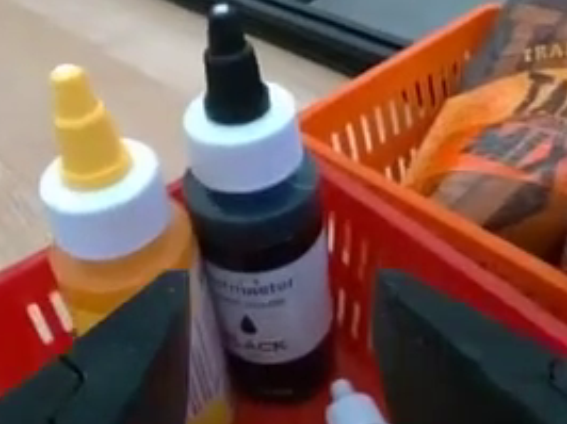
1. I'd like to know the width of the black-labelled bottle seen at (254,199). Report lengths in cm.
about 3.2 centimeters
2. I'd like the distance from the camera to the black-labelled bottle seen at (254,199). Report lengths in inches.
about 6.3 inches
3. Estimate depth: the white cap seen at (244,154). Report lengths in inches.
about 6.0 inches
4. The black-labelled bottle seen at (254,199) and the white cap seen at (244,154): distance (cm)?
about 1.3 centimeters
